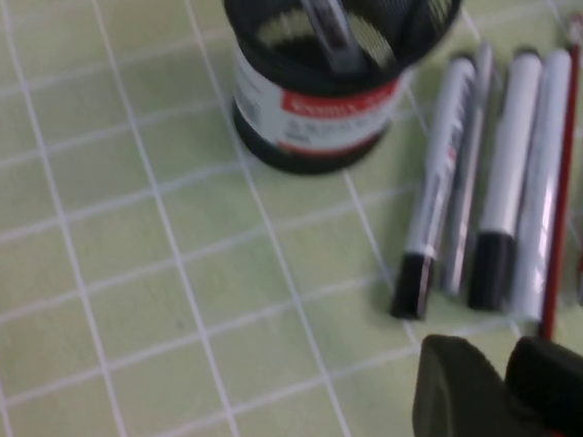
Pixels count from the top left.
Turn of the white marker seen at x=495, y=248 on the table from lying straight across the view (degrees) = 77°
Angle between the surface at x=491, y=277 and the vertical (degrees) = 74°
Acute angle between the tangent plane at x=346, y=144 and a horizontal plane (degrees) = 88°
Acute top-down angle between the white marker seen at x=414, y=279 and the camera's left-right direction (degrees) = 75°
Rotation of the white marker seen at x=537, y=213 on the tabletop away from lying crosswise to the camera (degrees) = 77°
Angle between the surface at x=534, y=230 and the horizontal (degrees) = 24°
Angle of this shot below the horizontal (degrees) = 70°
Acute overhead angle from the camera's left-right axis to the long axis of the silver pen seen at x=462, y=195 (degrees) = 78°
